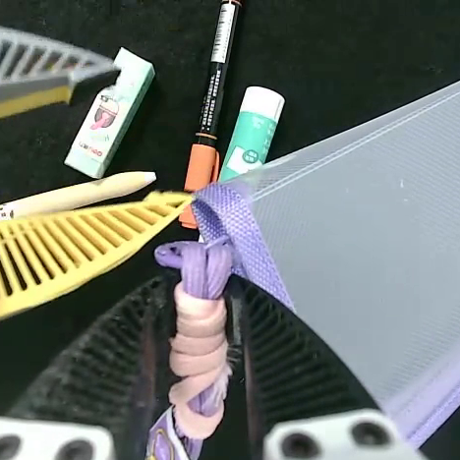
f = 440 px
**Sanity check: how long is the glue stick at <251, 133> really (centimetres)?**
about 4 centimetres

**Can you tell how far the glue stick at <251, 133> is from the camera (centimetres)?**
about 21 centimetres

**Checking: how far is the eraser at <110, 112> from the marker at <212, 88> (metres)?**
about 0.05 metres

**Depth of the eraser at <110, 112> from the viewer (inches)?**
about 8 inches

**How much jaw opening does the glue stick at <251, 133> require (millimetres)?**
about 19 millimetres

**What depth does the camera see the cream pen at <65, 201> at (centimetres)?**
about 22 centimetres

